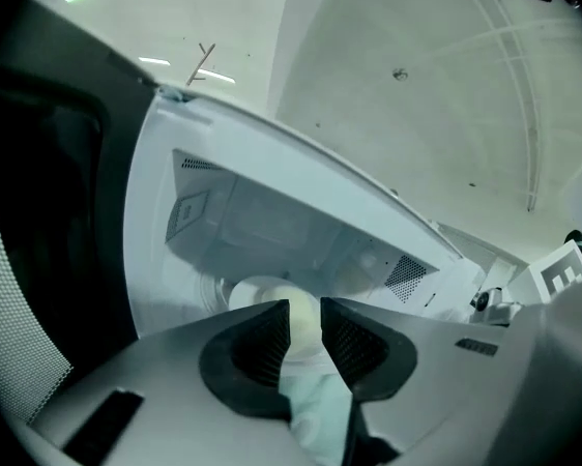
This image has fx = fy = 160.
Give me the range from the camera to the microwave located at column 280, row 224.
360 mm
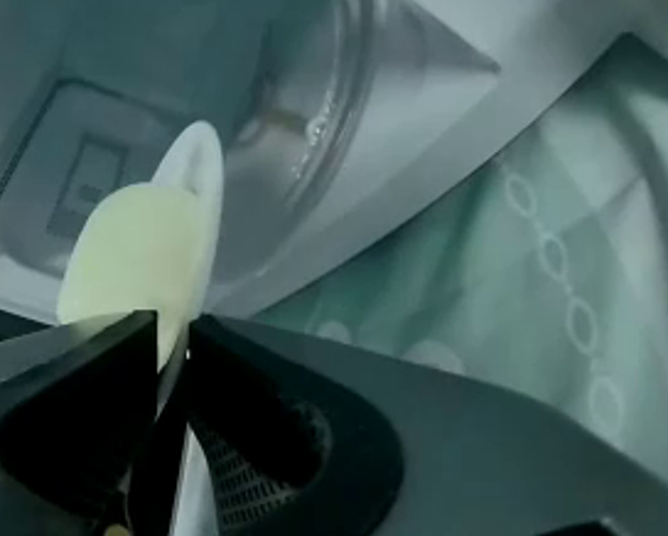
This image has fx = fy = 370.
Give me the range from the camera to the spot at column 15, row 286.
206 mm
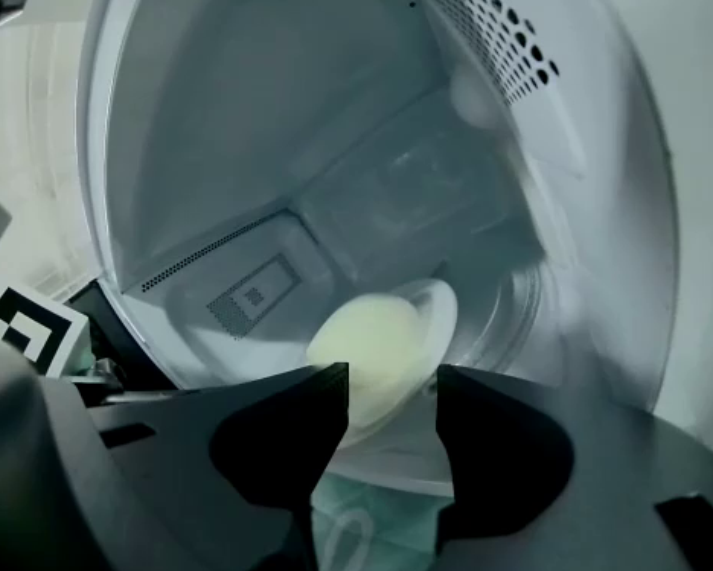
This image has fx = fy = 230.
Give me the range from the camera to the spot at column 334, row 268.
360 mm
